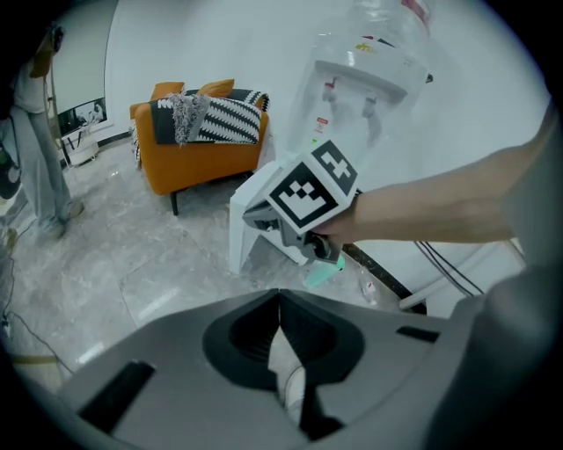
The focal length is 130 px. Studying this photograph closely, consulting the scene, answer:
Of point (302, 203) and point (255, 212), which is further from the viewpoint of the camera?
point (255, 212)

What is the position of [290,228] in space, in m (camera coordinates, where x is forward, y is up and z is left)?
(0.161, -0.005, -0.014)

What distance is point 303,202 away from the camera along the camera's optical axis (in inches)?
4.93

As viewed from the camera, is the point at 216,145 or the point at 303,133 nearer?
the point at 303,133

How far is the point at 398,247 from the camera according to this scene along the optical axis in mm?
571

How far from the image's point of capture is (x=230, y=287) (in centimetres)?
48.8

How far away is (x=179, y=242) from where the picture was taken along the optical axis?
54.4 cm

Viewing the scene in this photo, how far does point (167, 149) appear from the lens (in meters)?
0.390

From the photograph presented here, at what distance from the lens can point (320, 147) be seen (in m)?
0.113

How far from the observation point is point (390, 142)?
0.232m

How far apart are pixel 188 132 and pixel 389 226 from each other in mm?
640

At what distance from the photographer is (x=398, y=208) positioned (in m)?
0.110

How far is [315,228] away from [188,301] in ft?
1.756

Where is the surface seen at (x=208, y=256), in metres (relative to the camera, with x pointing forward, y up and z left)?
(0.550, -0.146, 0.318)

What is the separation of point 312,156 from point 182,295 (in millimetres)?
600

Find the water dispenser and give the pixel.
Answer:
[361,88]

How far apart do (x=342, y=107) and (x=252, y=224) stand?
0.389 metres

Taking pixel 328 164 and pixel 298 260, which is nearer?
pixel 328 164
